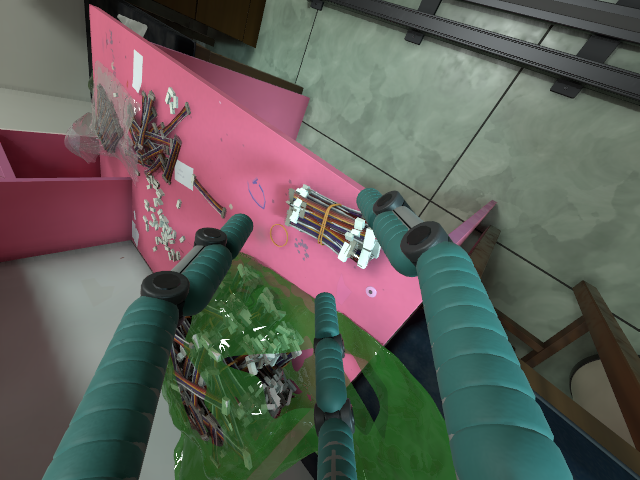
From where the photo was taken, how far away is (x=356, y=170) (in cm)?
107.8

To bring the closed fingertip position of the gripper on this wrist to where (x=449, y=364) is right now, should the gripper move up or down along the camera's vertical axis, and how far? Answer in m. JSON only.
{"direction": "down", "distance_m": 0.017}

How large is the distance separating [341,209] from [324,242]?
38 millimetres

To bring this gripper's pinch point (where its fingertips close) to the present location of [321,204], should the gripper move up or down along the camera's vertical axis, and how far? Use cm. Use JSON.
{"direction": "up", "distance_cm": 4.4}

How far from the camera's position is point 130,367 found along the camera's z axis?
0.209 ft

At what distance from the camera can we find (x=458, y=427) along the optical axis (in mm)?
44

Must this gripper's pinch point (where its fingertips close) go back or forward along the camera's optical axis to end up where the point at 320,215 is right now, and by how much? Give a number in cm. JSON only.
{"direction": "forward", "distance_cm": 9.3}

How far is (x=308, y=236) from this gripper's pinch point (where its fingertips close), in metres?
0.14

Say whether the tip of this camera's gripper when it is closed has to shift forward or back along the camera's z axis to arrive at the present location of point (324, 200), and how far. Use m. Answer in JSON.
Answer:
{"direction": "forward", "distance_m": 0.102}

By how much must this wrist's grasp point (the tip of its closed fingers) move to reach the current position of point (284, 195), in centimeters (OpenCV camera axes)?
(-3.8, -6.3, 15.0)

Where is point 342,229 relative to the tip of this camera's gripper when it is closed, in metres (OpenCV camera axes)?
(0.027, -0.018, 0.079)

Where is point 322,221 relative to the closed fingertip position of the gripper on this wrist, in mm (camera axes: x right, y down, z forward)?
(8, -26, 93)

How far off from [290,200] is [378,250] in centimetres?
10.9

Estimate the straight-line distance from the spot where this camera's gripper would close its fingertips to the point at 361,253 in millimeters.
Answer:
88

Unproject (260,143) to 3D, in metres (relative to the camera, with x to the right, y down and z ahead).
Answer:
(-0.075, -0.122, 0.324)

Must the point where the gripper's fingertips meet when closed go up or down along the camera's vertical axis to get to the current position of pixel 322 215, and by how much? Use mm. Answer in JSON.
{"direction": "up", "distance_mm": 32}

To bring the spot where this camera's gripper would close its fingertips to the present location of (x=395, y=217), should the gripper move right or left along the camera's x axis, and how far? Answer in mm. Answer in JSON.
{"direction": "right", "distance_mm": 38}

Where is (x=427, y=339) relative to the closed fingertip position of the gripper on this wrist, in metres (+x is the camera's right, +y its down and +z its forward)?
(0.109, 0.088, 0.082)

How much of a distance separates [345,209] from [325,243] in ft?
0.13

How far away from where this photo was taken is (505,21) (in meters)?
0.71
